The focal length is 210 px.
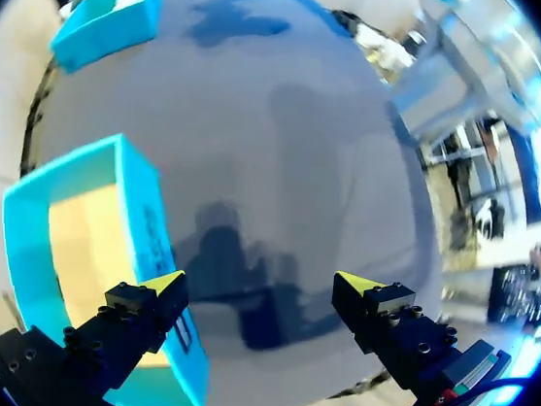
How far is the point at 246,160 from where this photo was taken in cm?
35.6

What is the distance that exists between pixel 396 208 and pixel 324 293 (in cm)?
25.9

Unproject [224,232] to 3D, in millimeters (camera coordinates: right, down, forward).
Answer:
(-74, 49, 329)

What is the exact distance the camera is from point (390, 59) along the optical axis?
154.3cm

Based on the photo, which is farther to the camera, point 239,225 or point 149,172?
point 239,225

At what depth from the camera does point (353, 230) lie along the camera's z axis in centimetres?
38.3

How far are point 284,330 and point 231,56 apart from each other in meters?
0.593

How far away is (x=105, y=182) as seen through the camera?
267 millimetres

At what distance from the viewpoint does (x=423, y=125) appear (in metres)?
0.683

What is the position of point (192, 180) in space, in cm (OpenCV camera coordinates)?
(-13.1, -3.8, 33.0)

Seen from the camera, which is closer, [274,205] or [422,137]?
[274,205]

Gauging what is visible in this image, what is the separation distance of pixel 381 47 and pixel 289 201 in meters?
2.569

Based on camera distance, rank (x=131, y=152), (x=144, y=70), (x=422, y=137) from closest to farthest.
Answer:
(x=131, y=152) → (x=144, y=70) → (x=422, y=137)

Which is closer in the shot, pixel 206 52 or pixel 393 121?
pixel 206 52

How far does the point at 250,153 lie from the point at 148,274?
10.20 inches

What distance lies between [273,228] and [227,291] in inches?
5.23

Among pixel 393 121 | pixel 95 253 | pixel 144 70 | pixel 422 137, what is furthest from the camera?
pixel 422 137

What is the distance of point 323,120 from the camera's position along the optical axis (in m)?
0.408

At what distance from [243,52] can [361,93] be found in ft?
1.066

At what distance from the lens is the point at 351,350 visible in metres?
0.346

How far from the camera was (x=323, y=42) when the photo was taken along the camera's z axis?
472mm

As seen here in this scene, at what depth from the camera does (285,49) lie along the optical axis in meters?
0.429

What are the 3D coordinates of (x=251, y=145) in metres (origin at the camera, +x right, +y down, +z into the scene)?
(-0.035, -0.105, 0.362)
